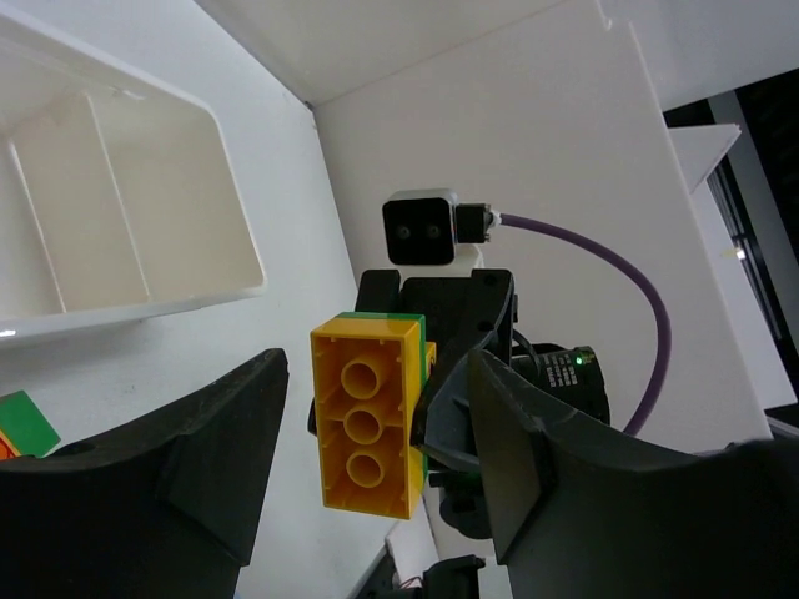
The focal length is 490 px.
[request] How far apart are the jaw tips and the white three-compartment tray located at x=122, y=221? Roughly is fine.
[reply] 205 mm
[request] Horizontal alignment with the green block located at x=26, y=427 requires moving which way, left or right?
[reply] left
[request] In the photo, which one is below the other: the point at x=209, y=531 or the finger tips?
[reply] the point at x=209, y=531
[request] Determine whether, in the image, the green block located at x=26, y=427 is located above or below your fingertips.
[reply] below
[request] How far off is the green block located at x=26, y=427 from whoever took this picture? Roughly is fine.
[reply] 228 mm
